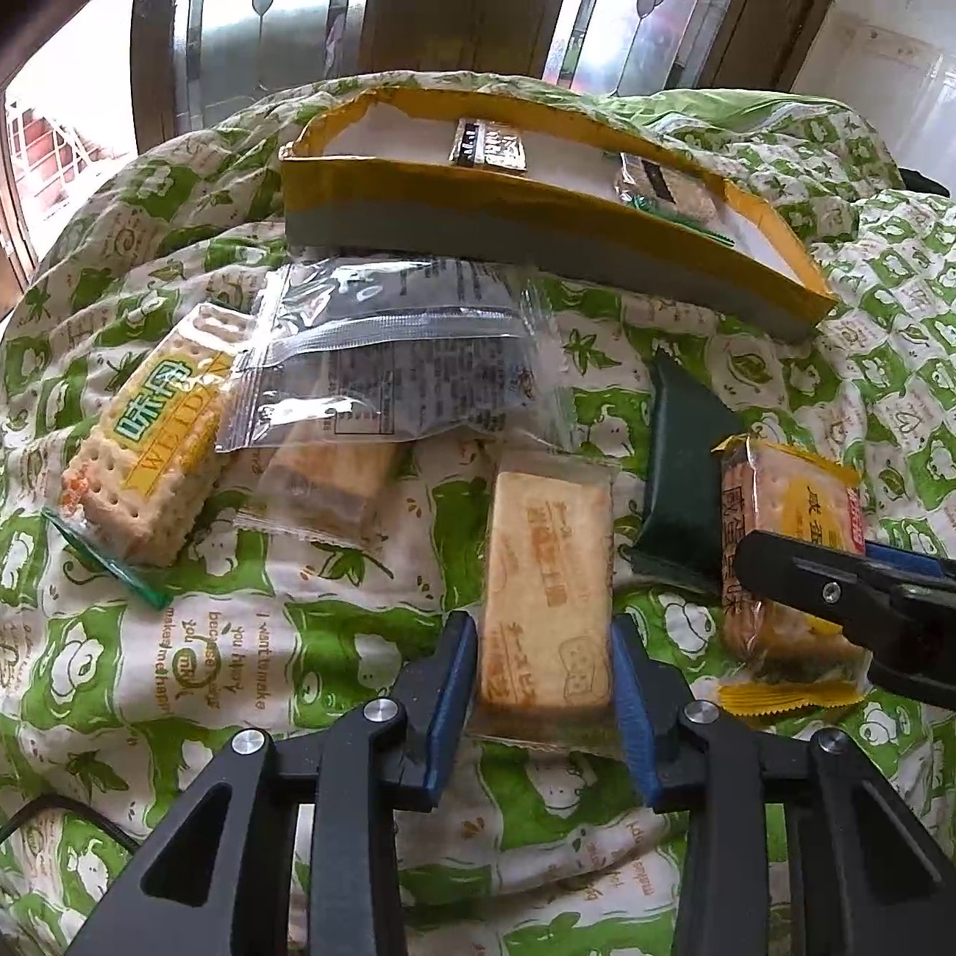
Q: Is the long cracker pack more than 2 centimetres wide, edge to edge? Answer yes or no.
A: yes
